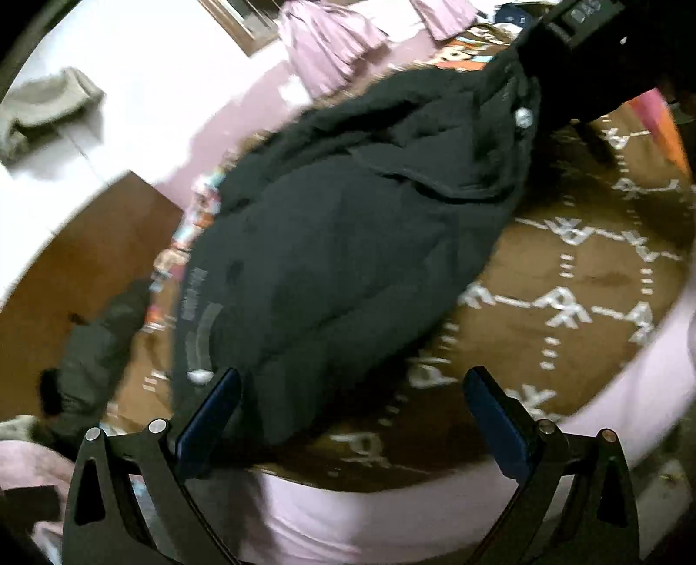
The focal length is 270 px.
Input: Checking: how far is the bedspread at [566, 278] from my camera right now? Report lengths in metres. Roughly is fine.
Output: Roughly 0.13 m
